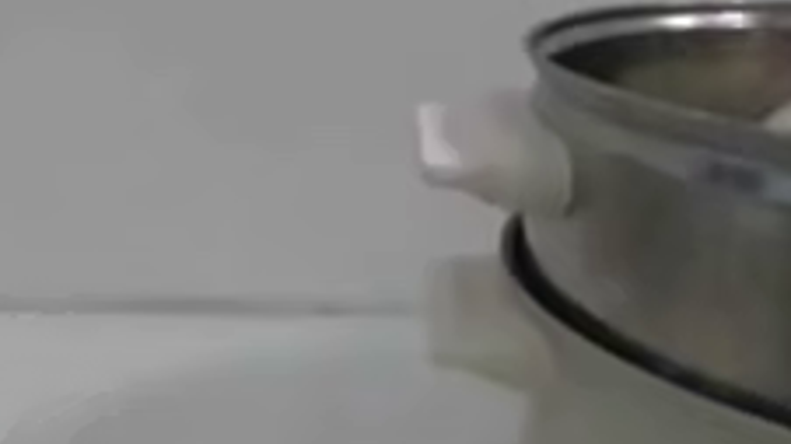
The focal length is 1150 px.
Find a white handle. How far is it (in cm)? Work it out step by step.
Pixel: (495, 155)
Edge pixels: (421, 153), (565, 153)
Apparent size = 565 - 421 = 144 px
True size ≈ 4.4 cm
Depth = focal length · true size / apparent size = 1150 · 4.4 / 144 = 35.1 cm
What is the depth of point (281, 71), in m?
0.68
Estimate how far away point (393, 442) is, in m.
0.58
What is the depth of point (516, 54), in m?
0.68
